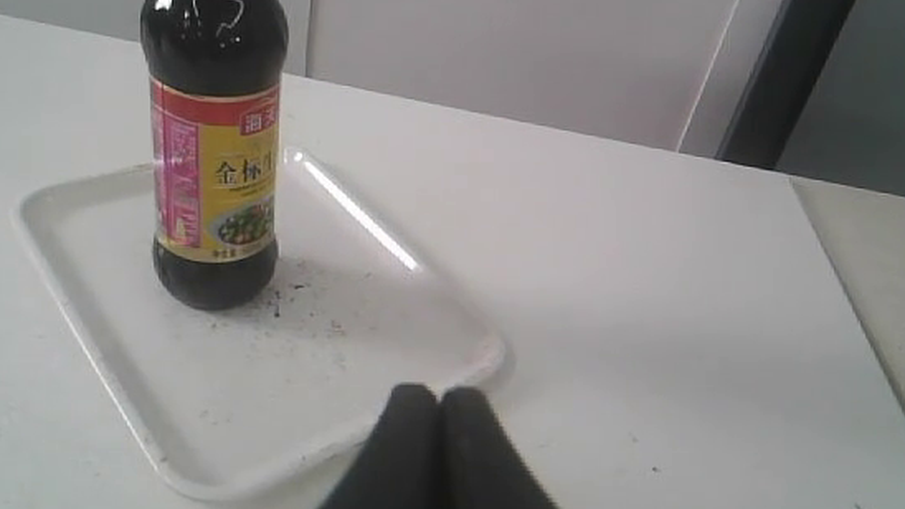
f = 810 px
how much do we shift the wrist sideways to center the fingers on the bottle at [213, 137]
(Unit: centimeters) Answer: 10.0 cm to the left
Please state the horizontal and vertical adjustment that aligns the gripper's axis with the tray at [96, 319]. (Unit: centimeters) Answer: 17.4 cm to the left and 11.9 cm down
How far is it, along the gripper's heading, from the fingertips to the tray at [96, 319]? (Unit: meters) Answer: around 0.284 m
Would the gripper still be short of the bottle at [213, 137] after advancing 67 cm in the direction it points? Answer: no
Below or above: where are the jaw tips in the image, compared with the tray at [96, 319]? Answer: below
